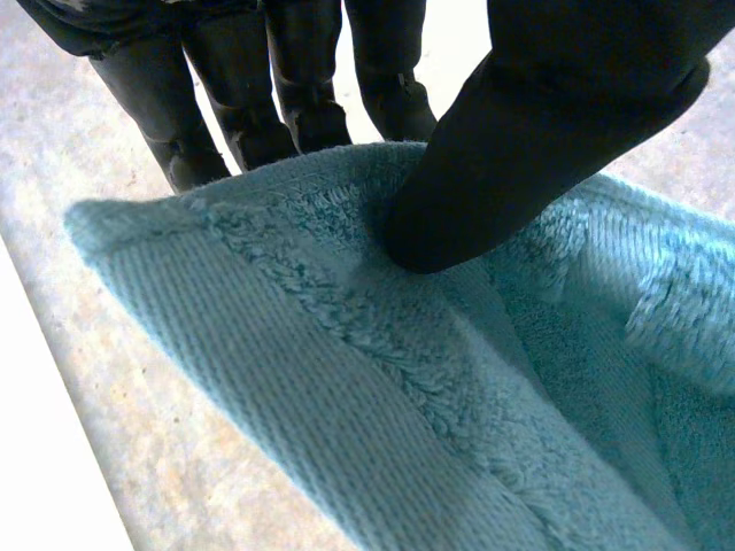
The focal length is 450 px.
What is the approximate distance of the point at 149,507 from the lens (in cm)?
64.9

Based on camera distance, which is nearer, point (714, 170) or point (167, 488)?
point (167, 488)

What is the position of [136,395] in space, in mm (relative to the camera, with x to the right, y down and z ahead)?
(-356, 178, 687)

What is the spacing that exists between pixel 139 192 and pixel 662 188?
92.6 centimetres

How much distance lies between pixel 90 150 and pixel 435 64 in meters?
0.65

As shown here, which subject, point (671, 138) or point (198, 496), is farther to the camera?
point (671, 138)

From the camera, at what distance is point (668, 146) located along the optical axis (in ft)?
2.73

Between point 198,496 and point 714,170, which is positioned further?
point 714,170

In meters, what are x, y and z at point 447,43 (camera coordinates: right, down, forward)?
(0.152, -0.457, 0.866)

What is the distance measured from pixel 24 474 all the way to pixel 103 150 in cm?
52.1

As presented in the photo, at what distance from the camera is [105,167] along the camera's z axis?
775 mm

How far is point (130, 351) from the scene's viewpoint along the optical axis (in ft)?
2.30

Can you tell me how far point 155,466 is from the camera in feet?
2.18

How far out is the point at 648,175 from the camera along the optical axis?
2.678 feet

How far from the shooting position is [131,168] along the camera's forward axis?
0.78 m

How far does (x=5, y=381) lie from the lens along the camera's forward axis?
1.962 feet

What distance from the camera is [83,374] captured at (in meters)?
0.69

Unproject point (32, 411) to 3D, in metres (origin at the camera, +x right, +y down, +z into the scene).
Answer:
(-0.462, 0.182, 0.615)

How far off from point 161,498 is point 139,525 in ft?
0.14

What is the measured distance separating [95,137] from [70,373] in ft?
1.34

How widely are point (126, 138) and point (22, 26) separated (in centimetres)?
31.5
